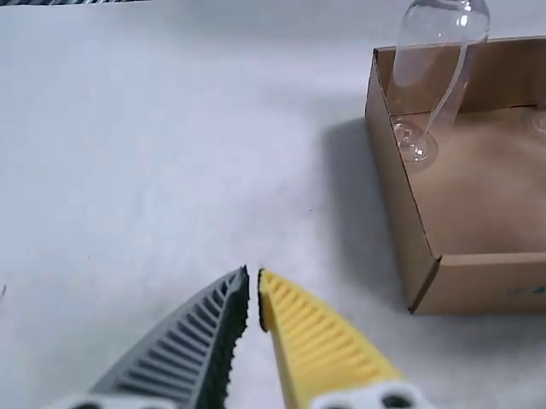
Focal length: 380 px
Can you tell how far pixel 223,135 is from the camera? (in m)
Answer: 0.289 metres
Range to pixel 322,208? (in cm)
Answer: 24.1 centimetres
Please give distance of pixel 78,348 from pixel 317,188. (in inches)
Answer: 6.4 inches
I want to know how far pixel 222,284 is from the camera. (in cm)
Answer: 11.9 centimetres
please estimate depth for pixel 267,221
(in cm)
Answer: 23.8 centimetres
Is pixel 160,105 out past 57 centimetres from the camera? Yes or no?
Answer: No
